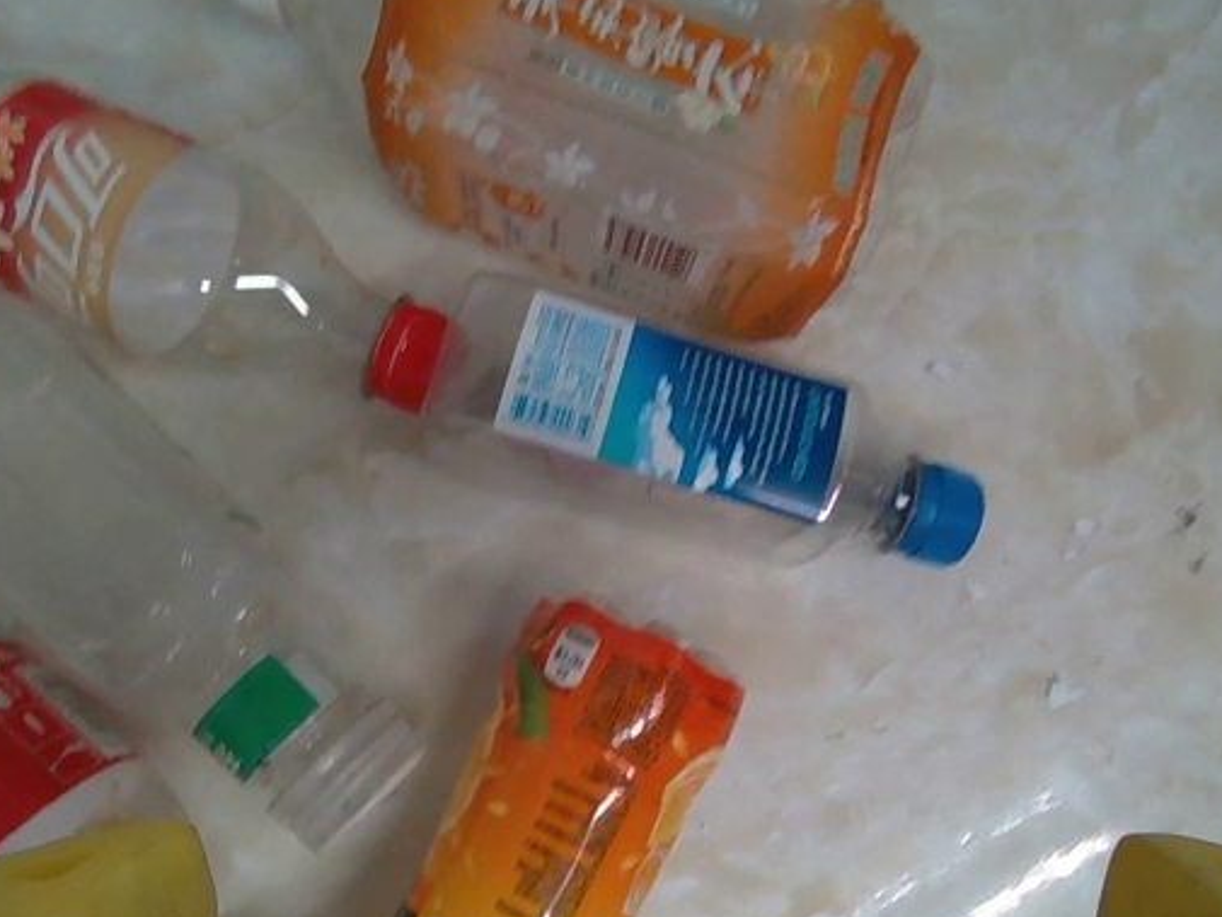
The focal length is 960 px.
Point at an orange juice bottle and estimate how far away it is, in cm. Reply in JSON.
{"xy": [669, 122], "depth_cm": 24.9}
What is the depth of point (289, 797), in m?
0.24
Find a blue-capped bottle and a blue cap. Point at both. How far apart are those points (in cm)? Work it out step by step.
Blue-capped bottle: at (555, 395), depth ≈ 24.9 cm
Blue cap: at (942, 528), depth ≈ 28.0 cm
Gap in the image plane ≈ 11.6 cm
Depth gap = 28.0 − 24.9 = 3.1 cm
Total distance = √(gap in the image plane² + depth gap²) = √(11.6² + 3.1²) = 12.0 cm
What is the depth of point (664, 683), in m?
0.23
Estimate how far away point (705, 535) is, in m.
0.31
